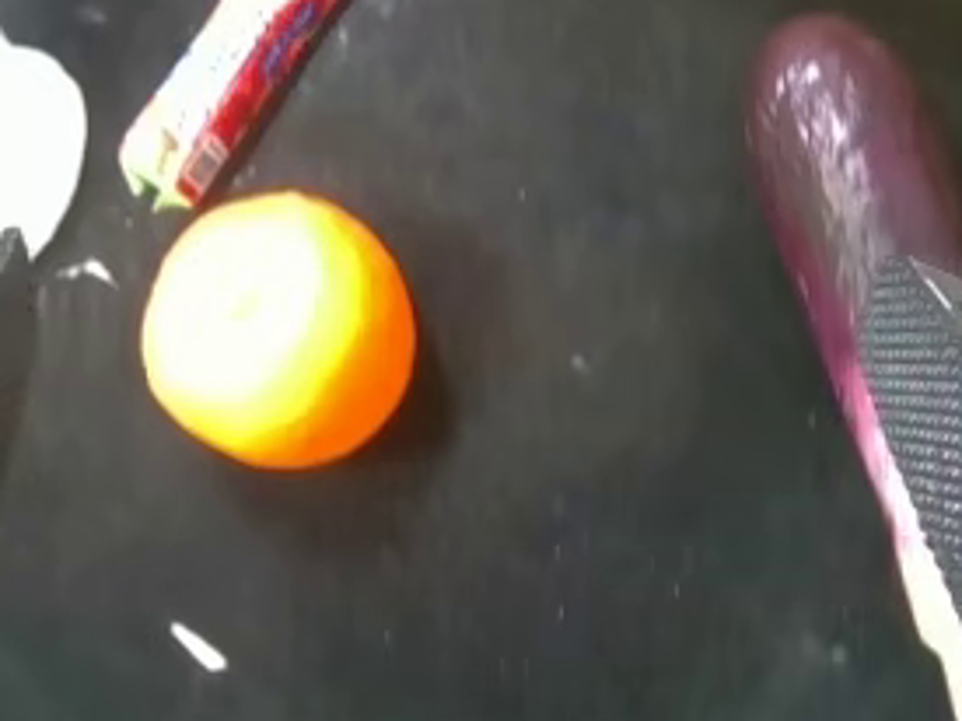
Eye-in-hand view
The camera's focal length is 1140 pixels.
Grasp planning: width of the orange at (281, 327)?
7.4cm
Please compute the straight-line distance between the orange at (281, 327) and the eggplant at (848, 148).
14.2cm
